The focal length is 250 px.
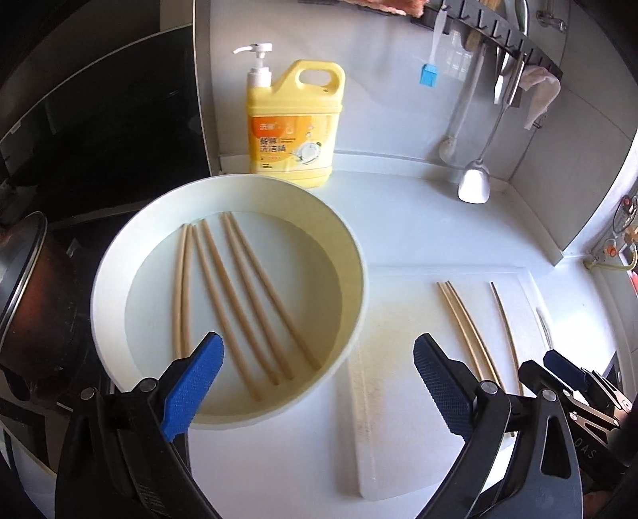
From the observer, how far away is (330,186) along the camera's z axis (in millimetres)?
422

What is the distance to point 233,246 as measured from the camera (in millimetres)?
287

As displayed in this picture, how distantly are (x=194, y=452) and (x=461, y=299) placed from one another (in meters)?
0.37

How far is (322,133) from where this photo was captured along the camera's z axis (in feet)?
1.06

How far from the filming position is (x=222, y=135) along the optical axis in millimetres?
372

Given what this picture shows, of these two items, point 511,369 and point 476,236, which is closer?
point 511,369

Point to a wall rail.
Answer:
(498, 36)

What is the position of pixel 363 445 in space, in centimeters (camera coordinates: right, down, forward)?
(4.2, 16.9, 18.4)

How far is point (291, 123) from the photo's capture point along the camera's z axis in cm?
29.8

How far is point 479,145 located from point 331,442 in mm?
622

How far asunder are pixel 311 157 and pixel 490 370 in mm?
394

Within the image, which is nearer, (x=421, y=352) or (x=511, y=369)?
(x=421, y=352)

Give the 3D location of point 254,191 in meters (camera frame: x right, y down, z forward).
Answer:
(-0.086, -0.100, 0.304)

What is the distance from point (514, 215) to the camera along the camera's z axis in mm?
476

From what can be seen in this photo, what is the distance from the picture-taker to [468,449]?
1.60 inches

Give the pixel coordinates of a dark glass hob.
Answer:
[99,168]

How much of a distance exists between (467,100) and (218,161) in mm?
501

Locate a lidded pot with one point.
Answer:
(24, 288)

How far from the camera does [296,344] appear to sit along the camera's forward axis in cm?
22.9
